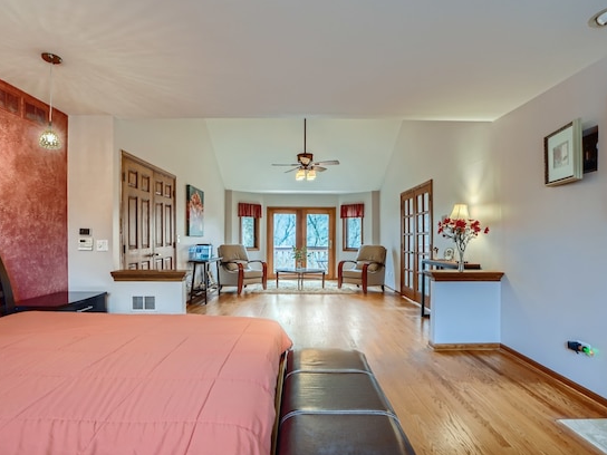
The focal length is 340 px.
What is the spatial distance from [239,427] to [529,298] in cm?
311

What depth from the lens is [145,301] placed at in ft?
10.8

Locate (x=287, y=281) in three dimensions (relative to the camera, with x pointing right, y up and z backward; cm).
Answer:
(-42, -137, -871)

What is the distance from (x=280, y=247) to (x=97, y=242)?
6.31 m

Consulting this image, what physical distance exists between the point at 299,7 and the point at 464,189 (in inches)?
133

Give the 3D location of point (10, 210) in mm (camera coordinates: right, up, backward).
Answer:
(-2286, 136, -2626)

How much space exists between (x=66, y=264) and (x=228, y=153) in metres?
4.74

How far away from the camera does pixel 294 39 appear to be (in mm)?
2101

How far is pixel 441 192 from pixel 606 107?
2715 millimetres

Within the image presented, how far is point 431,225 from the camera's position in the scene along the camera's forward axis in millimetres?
5372

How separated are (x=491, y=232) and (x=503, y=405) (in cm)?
195

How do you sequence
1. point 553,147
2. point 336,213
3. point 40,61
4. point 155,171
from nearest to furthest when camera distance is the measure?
point 40,61
point 553,147
point 155,171
point 336,213

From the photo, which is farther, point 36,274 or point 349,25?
point 36,274

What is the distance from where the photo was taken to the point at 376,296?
6.60 metres

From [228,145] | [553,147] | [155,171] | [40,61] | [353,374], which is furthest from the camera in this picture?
[228,145]

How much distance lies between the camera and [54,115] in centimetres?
310

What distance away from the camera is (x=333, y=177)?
322 inches

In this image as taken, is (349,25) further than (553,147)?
No

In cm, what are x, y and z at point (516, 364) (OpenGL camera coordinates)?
(191, -123, -316)

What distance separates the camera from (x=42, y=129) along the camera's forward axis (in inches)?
117

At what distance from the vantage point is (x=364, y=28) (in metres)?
1.99

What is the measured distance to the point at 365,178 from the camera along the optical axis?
26.6 feet

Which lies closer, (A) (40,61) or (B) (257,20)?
(B) (257,20)
